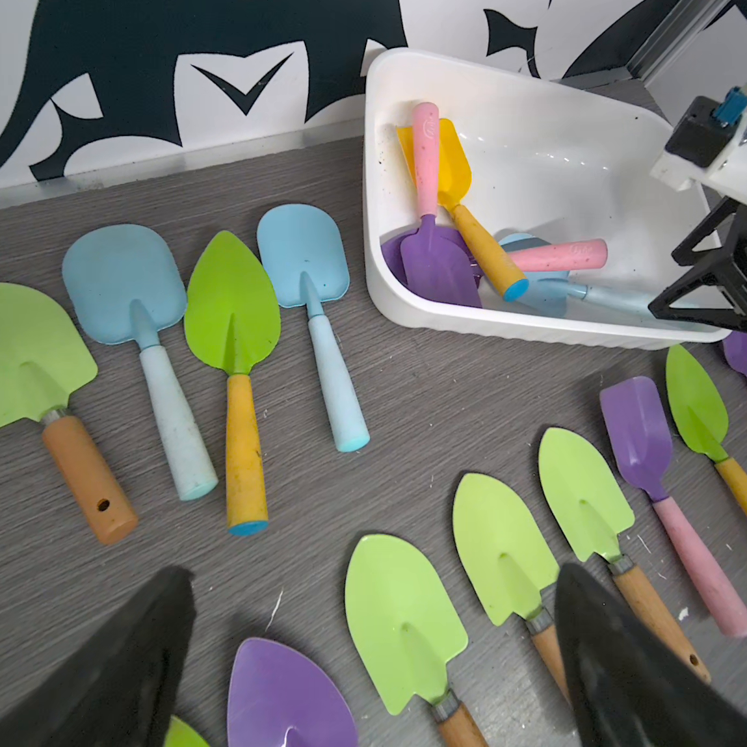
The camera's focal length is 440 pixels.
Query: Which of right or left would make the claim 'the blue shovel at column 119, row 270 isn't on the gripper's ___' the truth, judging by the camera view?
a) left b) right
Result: b) right
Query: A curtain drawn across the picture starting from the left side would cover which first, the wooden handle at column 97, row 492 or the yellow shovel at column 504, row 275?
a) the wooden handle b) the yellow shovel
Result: a) the wooden handle
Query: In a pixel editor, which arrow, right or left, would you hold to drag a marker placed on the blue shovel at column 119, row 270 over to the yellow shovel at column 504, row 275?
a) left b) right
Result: b) right
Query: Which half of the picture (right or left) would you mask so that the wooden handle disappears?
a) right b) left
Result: b) left
